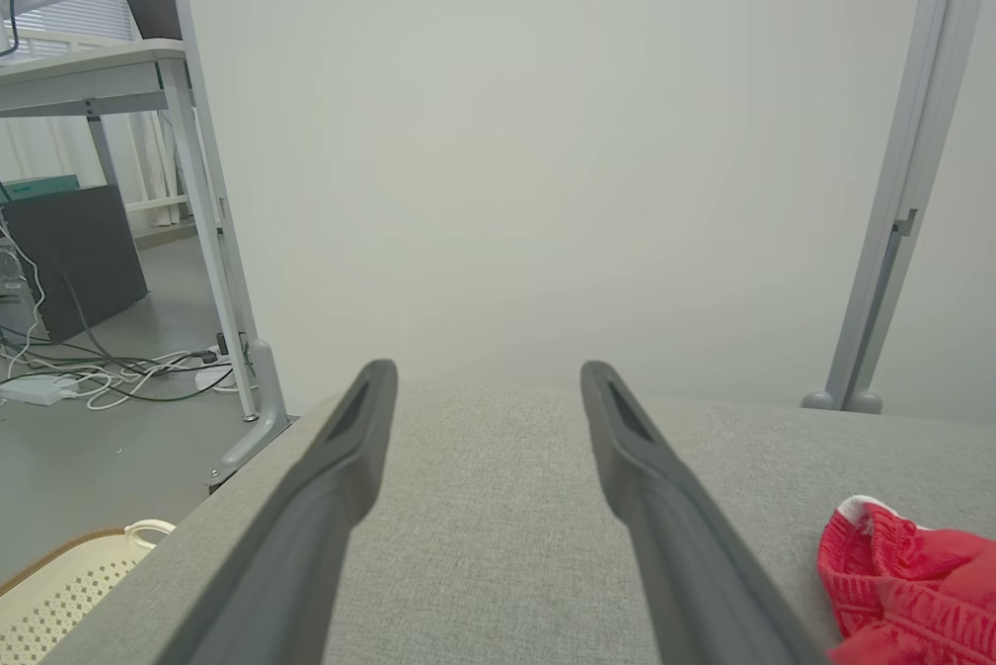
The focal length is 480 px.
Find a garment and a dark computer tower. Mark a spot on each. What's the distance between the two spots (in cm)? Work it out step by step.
Garment: at (989, 623), depth ≈ 15.8 cm
Dark computer tower: at (67, 225), depth ≈ 147.9 cm
Gap in the image plane ≈ 163.5 cm
Depth gap = 147.9 - 15.8 = 132.1 cm
Straight-line distance = √(gap in the image plane² + depth gap²) = √(163.5² + 132.1²) = 210.2 cm
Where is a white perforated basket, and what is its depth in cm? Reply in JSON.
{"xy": [45, 601], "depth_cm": 52.1}
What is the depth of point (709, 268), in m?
0.653
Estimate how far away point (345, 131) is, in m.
0.705
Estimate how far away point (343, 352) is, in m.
0.862
